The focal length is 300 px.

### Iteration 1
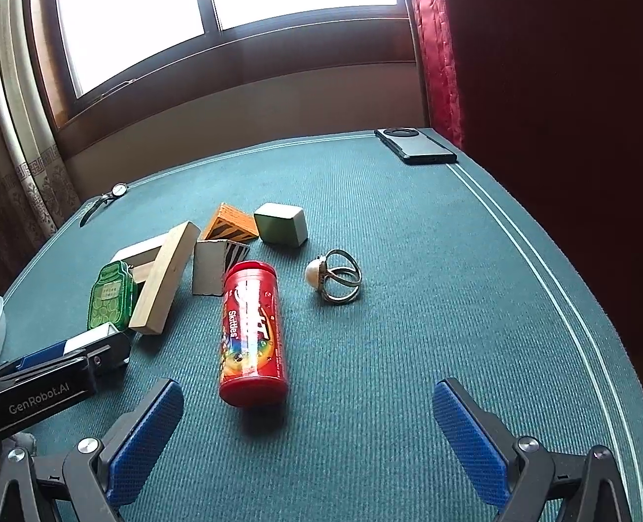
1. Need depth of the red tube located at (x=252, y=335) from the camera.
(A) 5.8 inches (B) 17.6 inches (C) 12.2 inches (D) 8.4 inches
A
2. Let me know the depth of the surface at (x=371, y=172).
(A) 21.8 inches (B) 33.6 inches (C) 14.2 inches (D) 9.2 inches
C
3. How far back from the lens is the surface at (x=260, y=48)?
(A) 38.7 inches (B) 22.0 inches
B
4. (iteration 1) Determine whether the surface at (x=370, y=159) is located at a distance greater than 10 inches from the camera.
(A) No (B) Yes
B
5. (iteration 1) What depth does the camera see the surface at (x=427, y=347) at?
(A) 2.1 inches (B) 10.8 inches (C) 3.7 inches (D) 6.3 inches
D

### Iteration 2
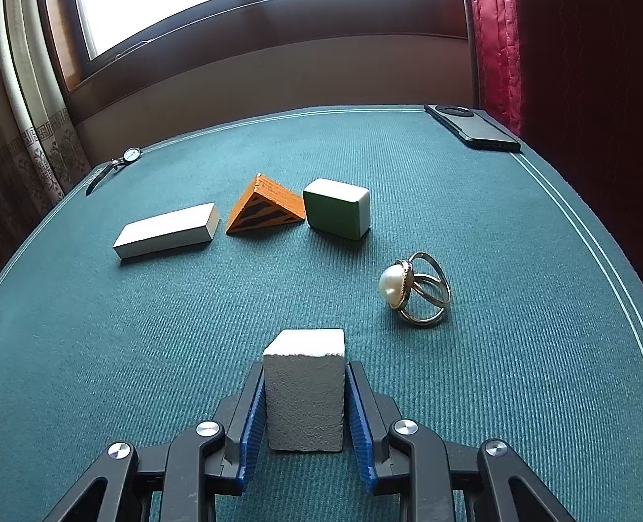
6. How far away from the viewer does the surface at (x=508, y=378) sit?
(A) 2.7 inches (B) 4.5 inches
B
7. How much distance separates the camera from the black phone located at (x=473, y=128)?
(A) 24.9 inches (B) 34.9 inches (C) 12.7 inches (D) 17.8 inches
C

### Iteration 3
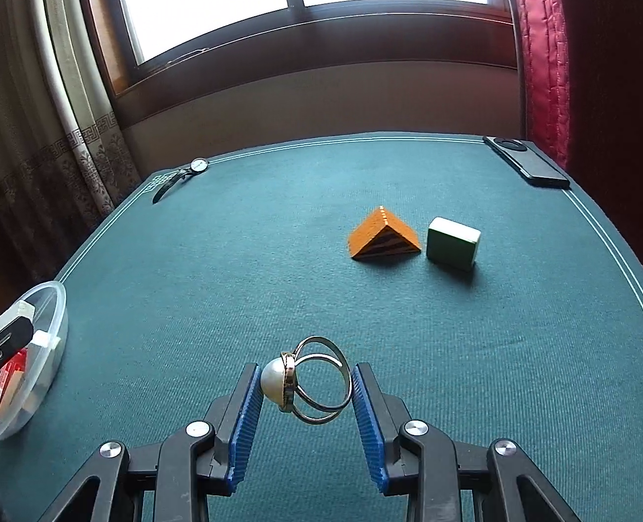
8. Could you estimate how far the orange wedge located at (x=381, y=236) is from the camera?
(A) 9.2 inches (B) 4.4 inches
A
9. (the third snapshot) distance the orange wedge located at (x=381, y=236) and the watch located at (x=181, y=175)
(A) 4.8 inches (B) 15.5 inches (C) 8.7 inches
B
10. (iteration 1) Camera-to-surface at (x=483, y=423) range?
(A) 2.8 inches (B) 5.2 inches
A
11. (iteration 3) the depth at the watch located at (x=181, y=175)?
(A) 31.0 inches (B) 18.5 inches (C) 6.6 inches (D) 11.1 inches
B
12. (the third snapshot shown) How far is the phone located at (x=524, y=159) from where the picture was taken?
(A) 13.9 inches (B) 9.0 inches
A
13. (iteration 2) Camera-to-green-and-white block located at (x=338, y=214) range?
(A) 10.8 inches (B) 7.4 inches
B
